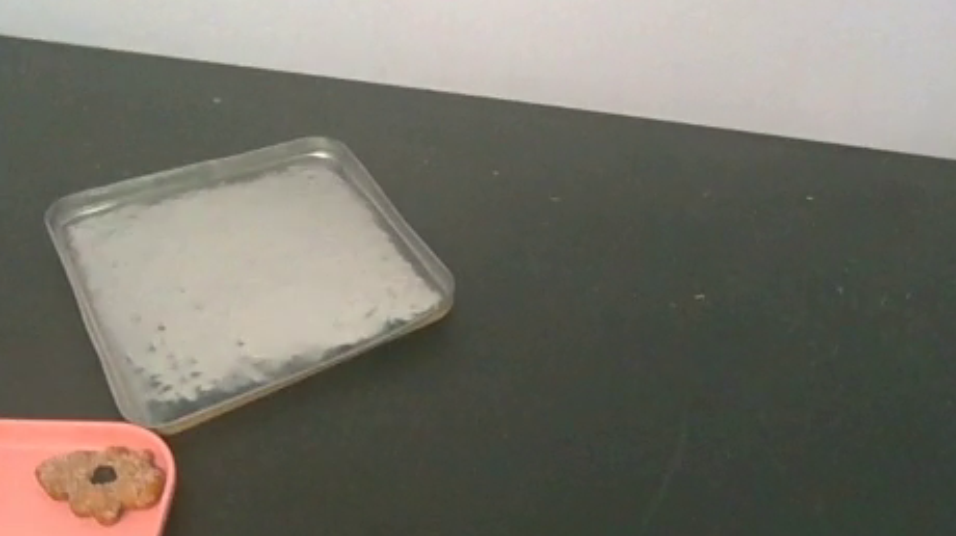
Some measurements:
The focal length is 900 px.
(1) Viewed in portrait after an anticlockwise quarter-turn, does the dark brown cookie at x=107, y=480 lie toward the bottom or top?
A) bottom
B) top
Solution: A
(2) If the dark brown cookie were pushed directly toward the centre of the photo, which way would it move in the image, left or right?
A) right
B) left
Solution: A
